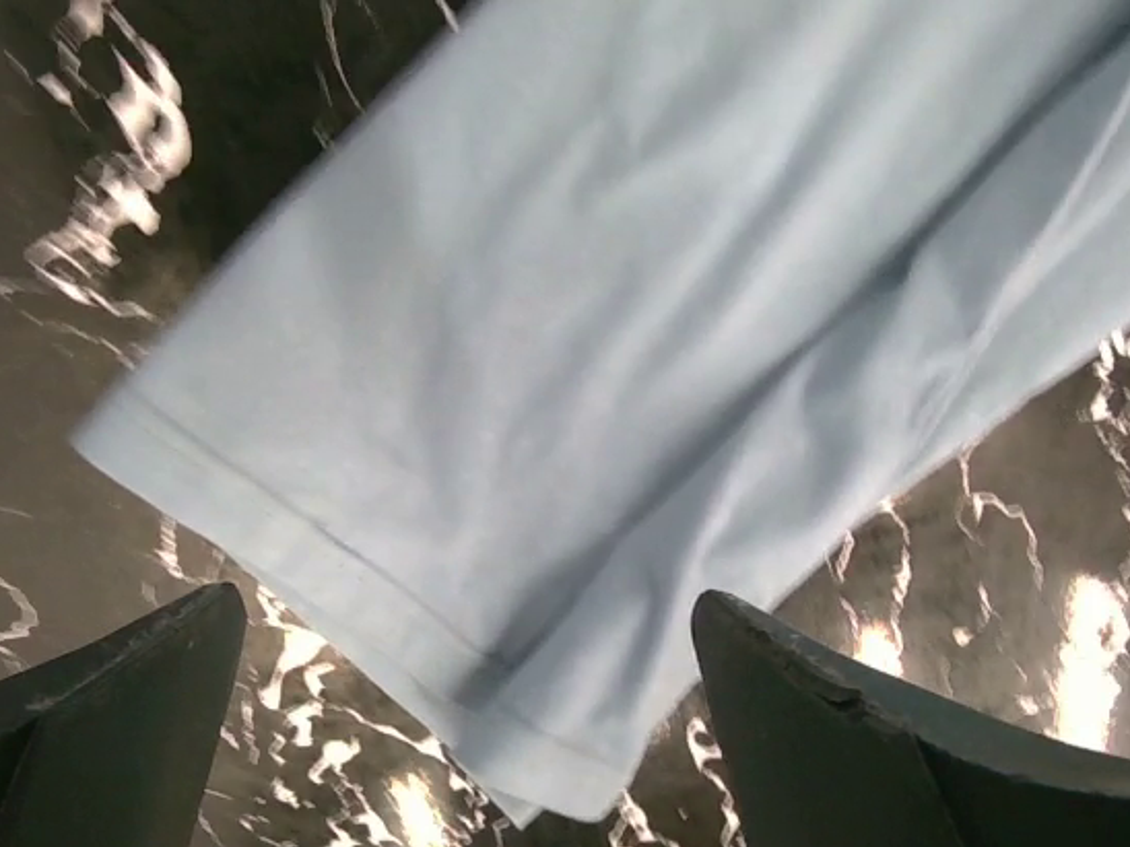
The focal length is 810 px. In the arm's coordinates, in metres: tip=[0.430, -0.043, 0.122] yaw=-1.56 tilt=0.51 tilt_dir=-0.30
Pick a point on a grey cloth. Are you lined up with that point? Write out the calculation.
Grey cloth: at (660, 279)
Going straight down, the gripper lands at: (413, 441)
Error right in the image ≈ 0.073 m
Error up in the image ≈ 0.048 m
Image right, in the arm's axes = (cos(yaw), sin(yaw)) = (cos(-1.56), sin(-1.56)) = (0.011, -1.000)
Image up, in the arm's axes = (-sin(yaw), cos(yaw)) = (1.000, 0.011)
Move = error right × image right + error up × image up = 0.073 × (0.011, -1.000) + 0.048 × (1.000, 0.011) = (0.049, -0.072) m
Goal = tip + move = (0.430, -0.043) + (0.049, -0.072) = (0.479, -0.115) m
Distance to move = √(0.049² + (-0.072)²) = 0.087 m
Lined up (within 0.02 m)? 0.087 ≥ 0.02, so no
